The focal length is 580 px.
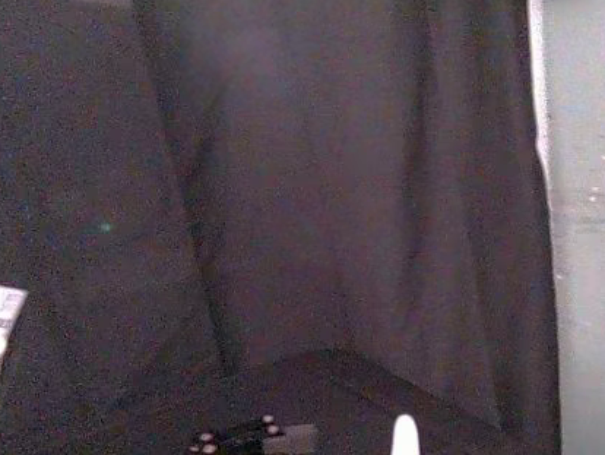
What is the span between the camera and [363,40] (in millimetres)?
777

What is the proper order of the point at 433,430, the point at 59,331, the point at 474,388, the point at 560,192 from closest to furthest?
1. the point at 433,430
2. the point at 59,331
3. the point at 560,192
4. the point at 474,388

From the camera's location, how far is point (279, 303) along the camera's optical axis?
828 millimetres

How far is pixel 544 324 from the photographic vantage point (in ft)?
2.622

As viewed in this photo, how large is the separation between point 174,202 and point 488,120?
0.438 m

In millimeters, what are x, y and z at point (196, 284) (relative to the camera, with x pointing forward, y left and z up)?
(784, 139, -77)

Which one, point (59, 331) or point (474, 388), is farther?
point (474, 388)

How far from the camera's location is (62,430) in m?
0.742

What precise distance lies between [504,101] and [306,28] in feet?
0.931

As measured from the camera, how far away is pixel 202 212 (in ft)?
2.532

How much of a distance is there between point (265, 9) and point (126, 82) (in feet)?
0.633

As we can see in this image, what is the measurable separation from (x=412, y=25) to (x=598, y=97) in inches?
10.30

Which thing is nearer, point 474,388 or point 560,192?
point 560,192

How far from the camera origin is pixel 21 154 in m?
0.695

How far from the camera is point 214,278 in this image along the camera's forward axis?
2.601ft

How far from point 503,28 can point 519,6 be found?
0.036 m

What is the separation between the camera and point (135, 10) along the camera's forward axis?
2.328ft

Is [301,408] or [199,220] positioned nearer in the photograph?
[301,408]

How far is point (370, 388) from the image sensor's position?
0.702m

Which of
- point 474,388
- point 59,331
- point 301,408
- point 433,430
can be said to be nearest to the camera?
point 433,430

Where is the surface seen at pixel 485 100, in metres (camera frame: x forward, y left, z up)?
(0.788, -0.254, 0.176)

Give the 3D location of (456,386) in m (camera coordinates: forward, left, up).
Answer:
(0.865, -0.241, -0.249)

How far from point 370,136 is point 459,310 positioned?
11.54 inches
